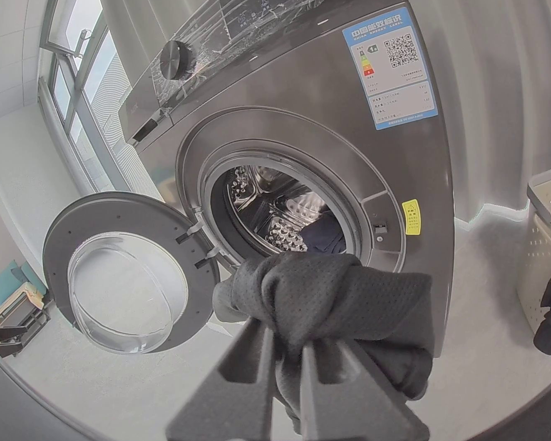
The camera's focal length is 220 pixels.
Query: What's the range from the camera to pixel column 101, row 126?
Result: around 198.4 cm
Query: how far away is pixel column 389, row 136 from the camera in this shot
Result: around 20.0 cm
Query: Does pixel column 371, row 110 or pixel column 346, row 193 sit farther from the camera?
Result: pixel column 346, row 193
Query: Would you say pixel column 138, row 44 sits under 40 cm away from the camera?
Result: nope
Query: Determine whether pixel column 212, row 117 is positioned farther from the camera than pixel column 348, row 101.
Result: yep
